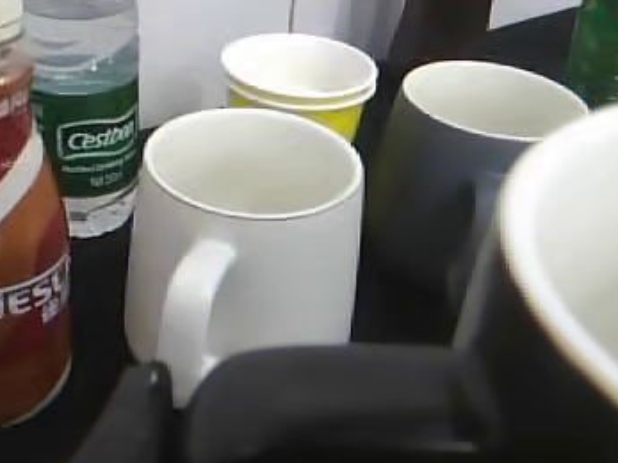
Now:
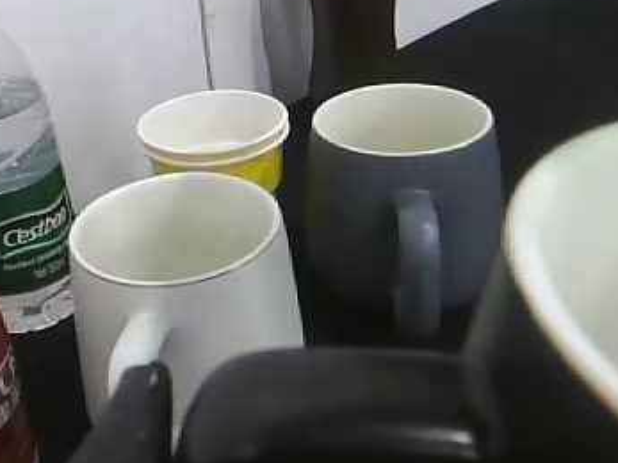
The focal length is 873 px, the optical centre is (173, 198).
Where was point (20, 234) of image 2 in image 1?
[86, 138]
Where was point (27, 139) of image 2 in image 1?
[111, 46]
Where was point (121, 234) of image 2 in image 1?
[193, 158]
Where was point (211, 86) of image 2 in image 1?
[294, 30]
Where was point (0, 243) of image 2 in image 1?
[65, 143]
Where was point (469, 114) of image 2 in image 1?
[565, 108]
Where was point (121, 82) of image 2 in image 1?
[205, 8]
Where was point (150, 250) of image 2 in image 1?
[217, 180]
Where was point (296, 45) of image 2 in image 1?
[383, 7]
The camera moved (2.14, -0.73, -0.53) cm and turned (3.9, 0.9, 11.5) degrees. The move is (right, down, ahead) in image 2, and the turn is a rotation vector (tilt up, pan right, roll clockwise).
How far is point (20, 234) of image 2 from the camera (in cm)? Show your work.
Same point in image 1: (86, 138)
Lens distortion: small
Corrected for the turn = (86, 138) rotated by (-3.9, -0.9, -11.5) degrees = (68, 217)
Disparity in x = 68 − 20 = 48 px
Pixels from centre = 68 − 173 = -105 px
Depth = (focal length × move right − pixels from centre × move ahead) ÷ disparity = (873 × 2.14 − (-105) × (-0.53)) ÷ 48 = (1868.22 − 55.65) ÷ 48 = 1812.57 ÷ 48 = 37.8 cm
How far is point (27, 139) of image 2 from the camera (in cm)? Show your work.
Same point in image 1: (111, 46)
Lens distortion: small
Corrected for the turn = (111, 46) rotated by (-3.9, -0.9, -11.5) degrees = (75, 123)
Disparity in x = 75 − 27 = 48 px
Pixels from centre = 75 − 173 = -98 px
Depth = (focal length × move right − pixels from centre × move ahead) ÷ disparity = (873 × 2.14 − (-98) × (-0.53)) ÷ 48 = (1868.22 − 51.94) ÷ 48 = 1816.28 ÷ 48 = 37.8 cm
